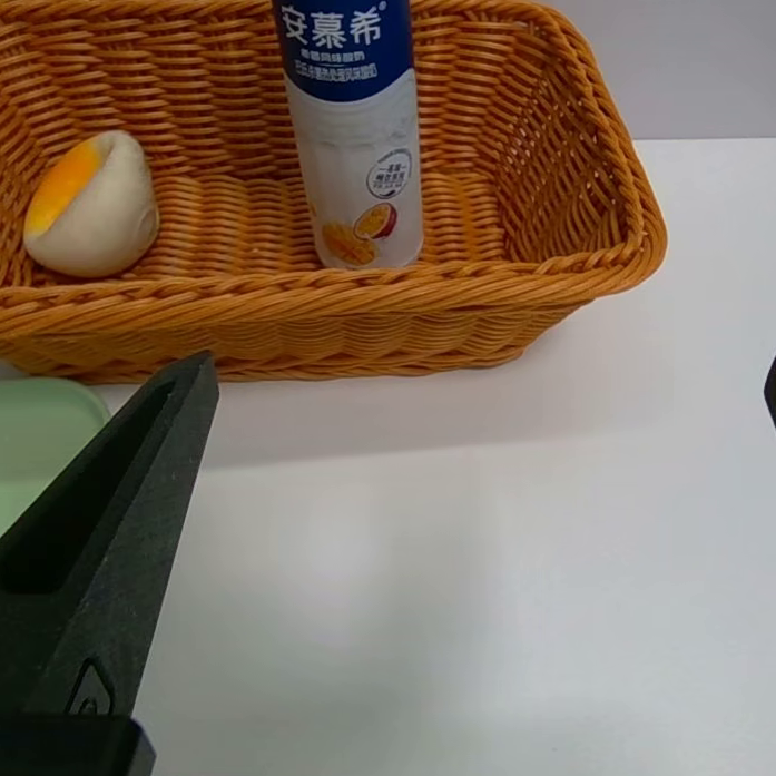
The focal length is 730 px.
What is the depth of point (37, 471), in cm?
29.8
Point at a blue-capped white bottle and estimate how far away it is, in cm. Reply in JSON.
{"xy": [354, 146], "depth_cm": 27.7}
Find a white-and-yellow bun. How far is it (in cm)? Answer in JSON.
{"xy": [91, 206], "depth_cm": 31.2}
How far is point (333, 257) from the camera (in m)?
0.333
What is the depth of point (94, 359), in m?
0.295
